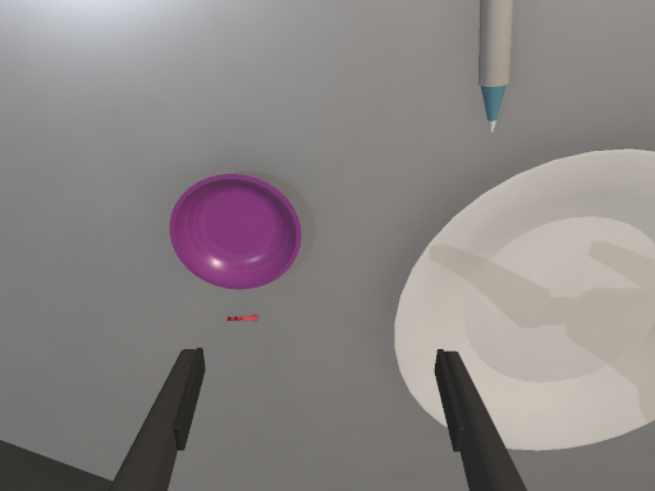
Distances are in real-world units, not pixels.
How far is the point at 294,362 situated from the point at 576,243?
0.681 ft

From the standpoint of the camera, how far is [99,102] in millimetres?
309

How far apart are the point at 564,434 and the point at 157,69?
0.379 meters

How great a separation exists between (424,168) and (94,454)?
341 mm

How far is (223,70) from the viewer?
303mm

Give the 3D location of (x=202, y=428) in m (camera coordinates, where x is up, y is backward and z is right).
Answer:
(-0.143, -0.434, -0.097)

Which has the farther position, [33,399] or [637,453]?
[637,453]

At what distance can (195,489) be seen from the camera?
1.534 ft

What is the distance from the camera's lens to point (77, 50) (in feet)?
0.969

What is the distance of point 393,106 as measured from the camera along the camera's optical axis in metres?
0.315

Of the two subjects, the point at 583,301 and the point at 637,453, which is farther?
the point at 637,453

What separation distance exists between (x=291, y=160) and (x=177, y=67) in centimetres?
8.0

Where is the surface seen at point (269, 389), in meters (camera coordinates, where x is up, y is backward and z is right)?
(-0.107, -0.416, -0.043)

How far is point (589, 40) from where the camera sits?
30.1cm

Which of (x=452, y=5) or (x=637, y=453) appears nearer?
(x=452, y=5)

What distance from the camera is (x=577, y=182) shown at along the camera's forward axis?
12.79 inches

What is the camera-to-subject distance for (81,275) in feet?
1.190
